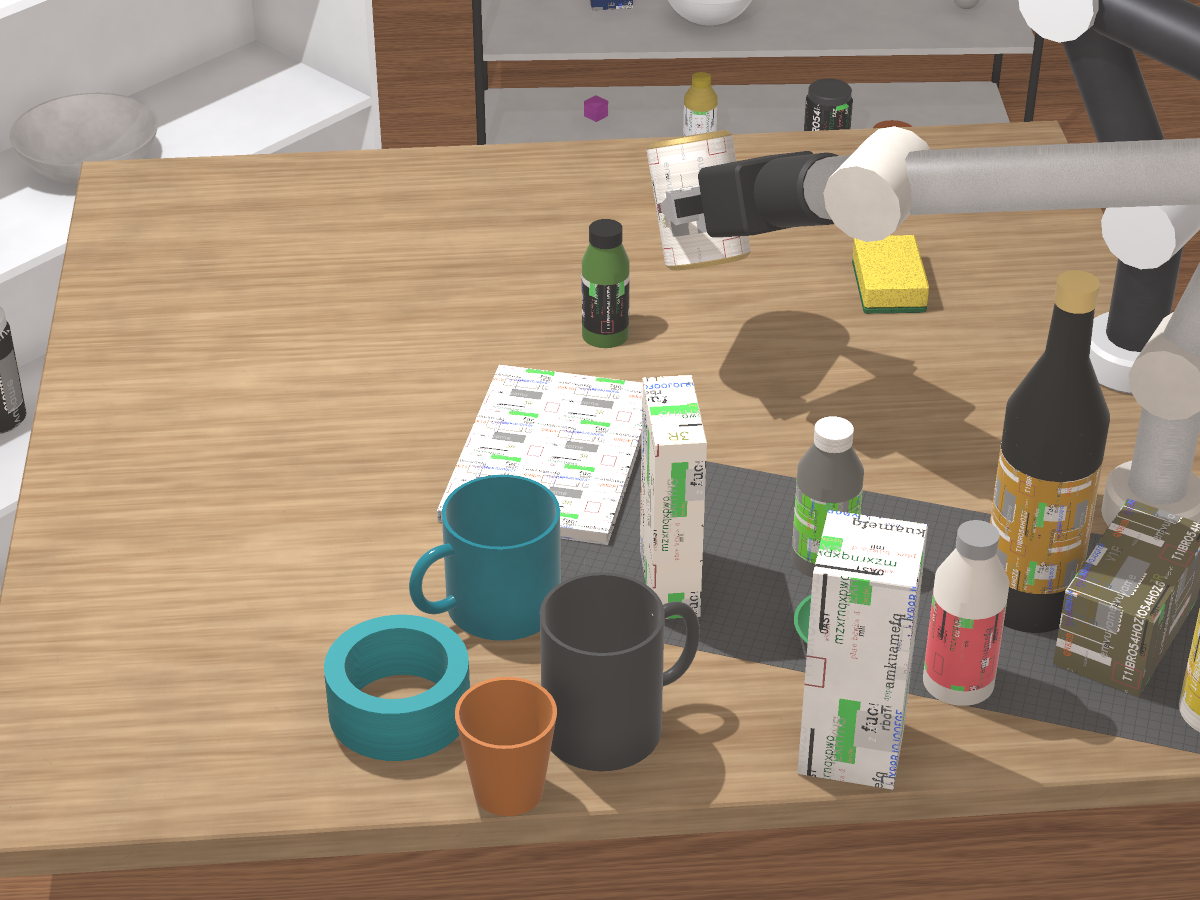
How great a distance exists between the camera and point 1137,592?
5.490 ft

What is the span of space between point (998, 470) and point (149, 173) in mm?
1012

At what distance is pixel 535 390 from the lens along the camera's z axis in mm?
1981

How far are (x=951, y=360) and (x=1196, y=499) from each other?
0.297 meters

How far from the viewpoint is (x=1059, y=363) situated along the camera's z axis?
1.623 metres

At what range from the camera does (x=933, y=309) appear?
2105mm

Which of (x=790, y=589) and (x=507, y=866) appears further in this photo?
(x=507, y=866)

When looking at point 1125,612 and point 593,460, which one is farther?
point 593,460

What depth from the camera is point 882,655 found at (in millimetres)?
1543

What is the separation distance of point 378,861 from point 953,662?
37.01 inches

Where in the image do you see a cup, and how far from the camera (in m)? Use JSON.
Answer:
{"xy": [506, 724], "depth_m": 1.615}

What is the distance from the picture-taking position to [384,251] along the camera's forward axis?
218.3cm

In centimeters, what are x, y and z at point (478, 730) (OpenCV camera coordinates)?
(-8.7, 20.0, 160.6)

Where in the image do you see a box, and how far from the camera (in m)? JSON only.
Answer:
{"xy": [860, 647], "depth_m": 1.544}

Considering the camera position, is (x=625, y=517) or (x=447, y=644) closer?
(x=447, y=644)

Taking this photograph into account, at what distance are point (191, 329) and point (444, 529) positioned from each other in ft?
1.569

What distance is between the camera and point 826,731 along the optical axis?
159.8 cm

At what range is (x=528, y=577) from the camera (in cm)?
171.1

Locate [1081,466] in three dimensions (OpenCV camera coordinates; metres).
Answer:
(0.354, 0.012, 1.654)
